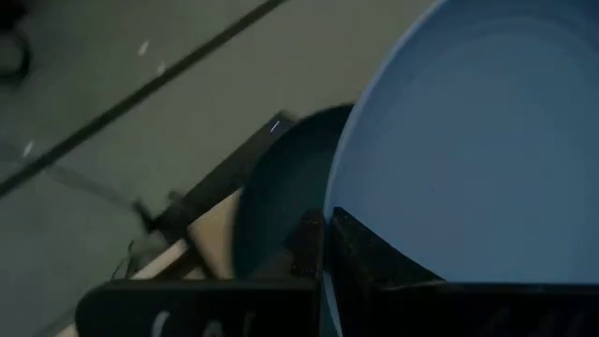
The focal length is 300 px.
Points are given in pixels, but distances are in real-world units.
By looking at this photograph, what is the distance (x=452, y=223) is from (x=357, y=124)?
6.9 cm

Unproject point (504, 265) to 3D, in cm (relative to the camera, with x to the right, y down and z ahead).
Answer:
(10.0, 4.6, 14.8)

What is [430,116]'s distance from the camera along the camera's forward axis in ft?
0.410

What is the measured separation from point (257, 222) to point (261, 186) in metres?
0.032

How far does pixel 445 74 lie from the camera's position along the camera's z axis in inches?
4.83

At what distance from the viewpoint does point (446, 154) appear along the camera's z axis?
131 millimetres

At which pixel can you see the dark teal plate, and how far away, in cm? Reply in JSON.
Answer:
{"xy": [282, 191], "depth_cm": 28.5}

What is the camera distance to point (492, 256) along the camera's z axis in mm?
146

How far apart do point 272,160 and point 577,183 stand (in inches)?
8.10

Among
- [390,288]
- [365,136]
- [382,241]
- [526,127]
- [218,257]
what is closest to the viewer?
[390,288]

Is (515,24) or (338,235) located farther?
(515,24)

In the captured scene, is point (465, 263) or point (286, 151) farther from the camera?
point (286, 151)

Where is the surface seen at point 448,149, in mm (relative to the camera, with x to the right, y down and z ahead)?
(64, -10, 130)

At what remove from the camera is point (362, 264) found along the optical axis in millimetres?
67

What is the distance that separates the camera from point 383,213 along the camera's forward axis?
4.91 inches

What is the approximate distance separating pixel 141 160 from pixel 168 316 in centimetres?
102.5

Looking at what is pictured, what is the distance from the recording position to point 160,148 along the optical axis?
0.945m

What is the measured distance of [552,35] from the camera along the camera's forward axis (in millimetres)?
131
